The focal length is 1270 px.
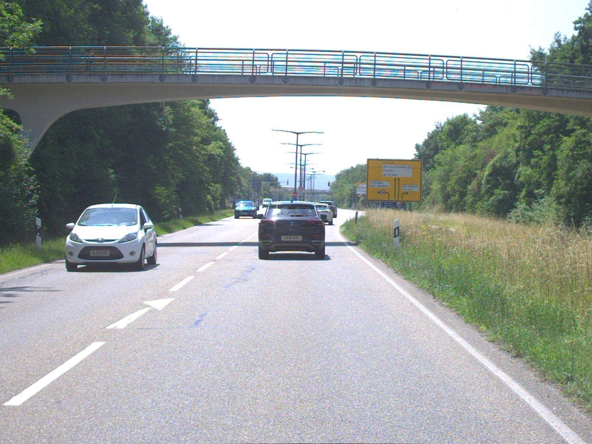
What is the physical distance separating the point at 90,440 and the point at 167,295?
12.0 metres

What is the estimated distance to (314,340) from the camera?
13928 millimetres

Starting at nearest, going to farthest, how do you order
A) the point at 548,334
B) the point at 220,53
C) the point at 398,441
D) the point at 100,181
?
the point at 398,441 < the point at 548,334 < the point at 220,53 < the point at 100,181

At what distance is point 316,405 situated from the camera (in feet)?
31.2

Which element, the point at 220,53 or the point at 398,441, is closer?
the point at 398,441

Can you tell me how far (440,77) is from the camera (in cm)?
4663

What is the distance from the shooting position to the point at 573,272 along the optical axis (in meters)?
17.5

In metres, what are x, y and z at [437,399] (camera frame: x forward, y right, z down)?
(9.76, 1.09, 1.36)

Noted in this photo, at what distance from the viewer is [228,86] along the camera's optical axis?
4699 cm

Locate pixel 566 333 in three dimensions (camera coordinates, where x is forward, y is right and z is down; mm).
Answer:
(13685, 2929, 1205)

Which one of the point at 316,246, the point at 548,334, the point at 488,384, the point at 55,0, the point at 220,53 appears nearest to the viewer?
the point at 488,384

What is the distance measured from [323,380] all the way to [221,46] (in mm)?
35843

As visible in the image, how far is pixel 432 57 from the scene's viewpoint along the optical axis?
1831 inches

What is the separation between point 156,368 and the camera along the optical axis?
11.6 m

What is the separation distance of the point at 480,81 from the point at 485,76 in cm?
24

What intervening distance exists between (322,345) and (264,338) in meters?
0.88

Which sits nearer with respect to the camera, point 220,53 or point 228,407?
point 228,407

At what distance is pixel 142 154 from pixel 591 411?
65300mm

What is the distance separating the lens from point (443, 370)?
11.4 metres

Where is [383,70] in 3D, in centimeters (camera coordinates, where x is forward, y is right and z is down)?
(4639, 320, -553)

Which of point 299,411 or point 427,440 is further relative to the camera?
point 299,411

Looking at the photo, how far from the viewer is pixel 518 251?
22.3 metres

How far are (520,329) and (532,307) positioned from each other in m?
2.95
